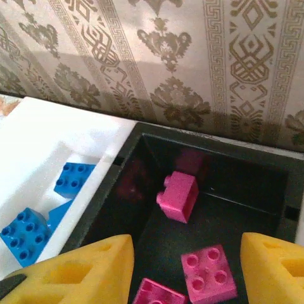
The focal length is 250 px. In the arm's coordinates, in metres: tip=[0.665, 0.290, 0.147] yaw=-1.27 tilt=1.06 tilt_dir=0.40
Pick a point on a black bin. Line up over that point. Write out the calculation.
Black bin: pixel (277, 183)
Spot straight below the gripper: (209, 281)
Gap right in the picture ≈ 0.052 m
Gap up in the picture ≈ 0.050 m
Picture right, in the arm's axes = (cos(yaw), sin(yaw)) = (cos(-1.27), sin(-1.27)) = (0.296, -0.955)
Picture up, in the arm's axes = (-sin(yaw), cos(yaw)) = (0.955, 0.296)
Move = gap right · picture right + gap up · picture up = 0.052 · (0.296, -0.955) + 0.050 · (0.955, 0.296) = (0.063, -0.035) m
Target = tip + move = (0.665, 0.290) + (0.063, -0.035) = (0.728, 0.255) m
Length of the move = √(0.063² + (-0.035)²) = 0.072 m
Lined up before moving (within 0.02 m)? 0.072 ≥ 0.02, so no
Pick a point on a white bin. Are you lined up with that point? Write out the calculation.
White bin: pixel (36, 145)
Spot straight below the gripper: (209, 281)
Gap right in the picture ≈ -0.154 m
Gap up in the picture ≈ 0.117 m
Picture right, in the arm's axes = (cos(yaw), sin(yaw)) = (cos(-1.27), sin(-1.27)) = (0.296, -0.955)
Picture up, in the arm's axes = (-sin(yaw), cos(yaw)) = (0.955, 0.296)
Move = gap right · picture right + gap up · picture up = -0.154 · (0.296, -0.955) + 0.117 · (0.955, 0.296) = (0.066, 0.182) m
Target = tip + move = (0.665, 0.290) + (0.066, 0.182) = (0.731, 0.472) m
Length of the move = √(0.066² + 0.182²) = 0.194 m
Lined up (within 0.02 m)? 0.194 ≥ 0.02, so no
